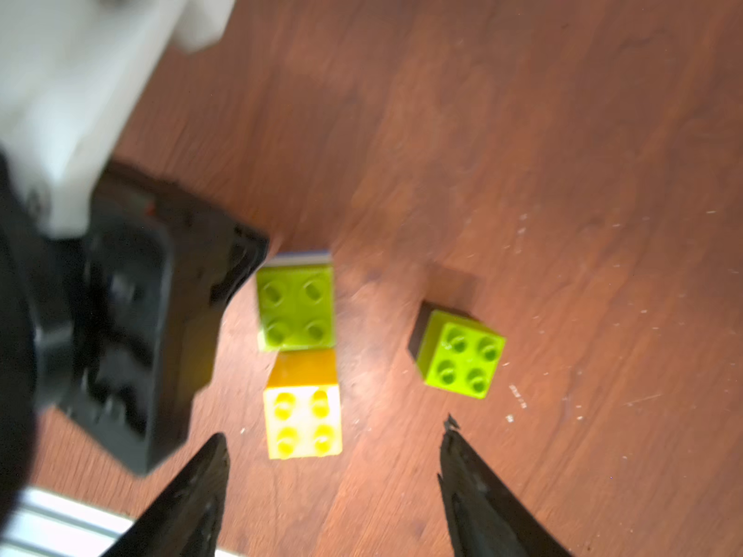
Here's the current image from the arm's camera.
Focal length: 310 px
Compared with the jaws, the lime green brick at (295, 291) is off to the left.
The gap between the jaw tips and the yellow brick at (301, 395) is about 3.8 cm.
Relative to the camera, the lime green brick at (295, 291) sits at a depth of 12.8 cm.
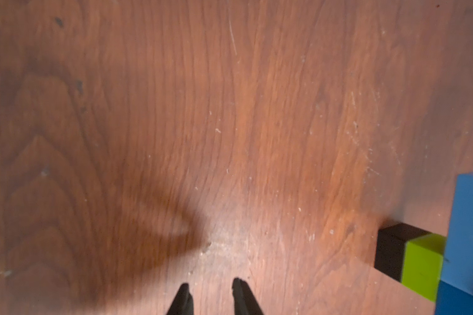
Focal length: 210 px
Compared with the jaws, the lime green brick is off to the right.
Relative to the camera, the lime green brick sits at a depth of 13.5 cm.
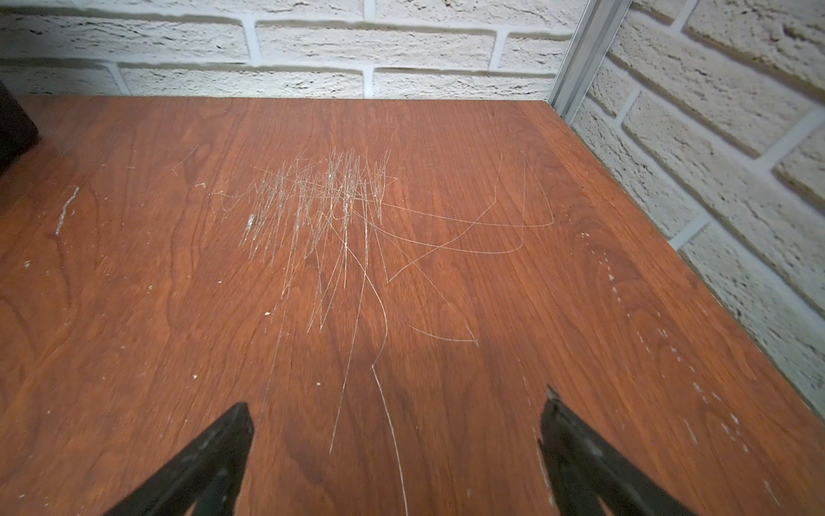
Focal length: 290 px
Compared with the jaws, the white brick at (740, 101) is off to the right.
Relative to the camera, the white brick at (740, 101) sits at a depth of 23.0 cm.
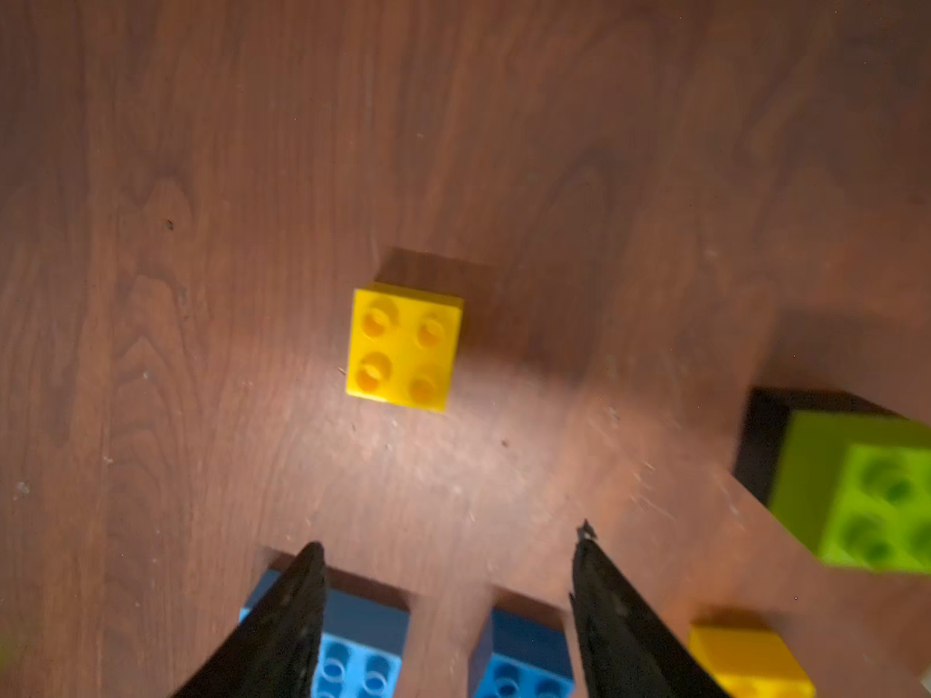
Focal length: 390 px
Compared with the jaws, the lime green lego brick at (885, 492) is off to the right.
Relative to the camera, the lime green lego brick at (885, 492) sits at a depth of 9.5 cm.
